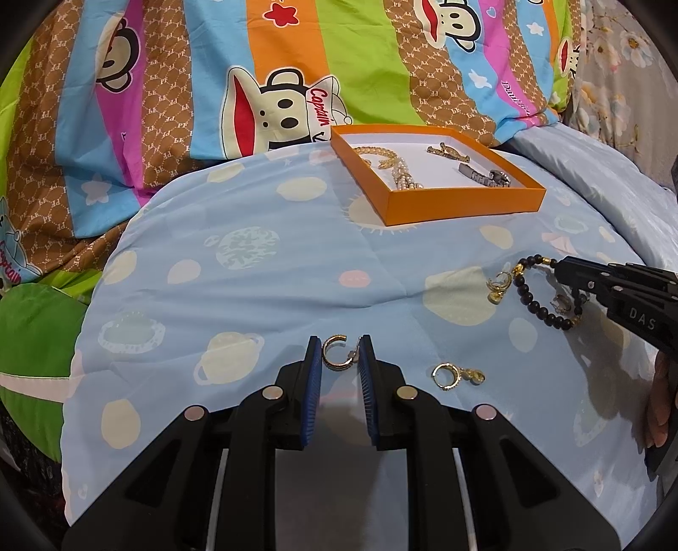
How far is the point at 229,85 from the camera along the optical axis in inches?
12.15

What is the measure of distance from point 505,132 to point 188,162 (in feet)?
1.911

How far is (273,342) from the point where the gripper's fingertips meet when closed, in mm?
37

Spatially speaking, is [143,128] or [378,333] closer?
[378,333]

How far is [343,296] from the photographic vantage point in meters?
0.157

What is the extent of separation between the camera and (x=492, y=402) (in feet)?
0.356

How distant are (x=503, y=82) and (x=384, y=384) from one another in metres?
0.760

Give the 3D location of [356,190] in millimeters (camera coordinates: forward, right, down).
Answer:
(243, 17, -83)

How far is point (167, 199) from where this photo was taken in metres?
0.247

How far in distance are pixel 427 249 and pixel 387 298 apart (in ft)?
0.188

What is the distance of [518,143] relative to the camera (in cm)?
37.9

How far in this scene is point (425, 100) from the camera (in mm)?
397

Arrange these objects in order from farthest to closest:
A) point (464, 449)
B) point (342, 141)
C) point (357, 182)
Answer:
point (342, 141) > point (357, 182) > point (464, 449)

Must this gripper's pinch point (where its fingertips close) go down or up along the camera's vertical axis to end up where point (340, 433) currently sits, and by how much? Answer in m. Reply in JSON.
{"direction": "down", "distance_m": 0.039}

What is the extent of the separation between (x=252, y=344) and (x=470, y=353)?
0.404 ft

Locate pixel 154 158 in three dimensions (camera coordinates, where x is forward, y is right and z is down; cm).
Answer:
(32.7, -31.2, -19.8)

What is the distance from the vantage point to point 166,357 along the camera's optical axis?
0.420ft

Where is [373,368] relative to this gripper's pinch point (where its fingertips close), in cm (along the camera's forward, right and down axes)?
(-3.8, 1.3, 0.0)

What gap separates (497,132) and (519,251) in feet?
1.193

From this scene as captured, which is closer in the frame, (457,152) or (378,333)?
(378,333)

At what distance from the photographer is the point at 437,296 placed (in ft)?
0.512

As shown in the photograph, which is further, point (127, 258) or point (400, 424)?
point (127, 258)

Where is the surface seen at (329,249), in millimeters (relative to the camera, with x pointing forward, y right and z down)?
(187, -7, -18)

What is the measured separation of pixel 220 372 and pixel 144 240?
0.172 m

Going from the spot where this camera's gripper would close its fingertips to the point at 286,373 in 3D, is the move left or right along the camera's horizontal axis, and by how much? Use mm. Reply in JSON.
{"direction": "left", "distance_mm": 20}

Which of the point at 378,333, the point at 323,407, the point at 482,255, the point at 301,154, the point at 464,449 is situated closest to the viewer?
the point at 464,449

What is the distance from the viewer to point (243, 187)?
0.249 meters
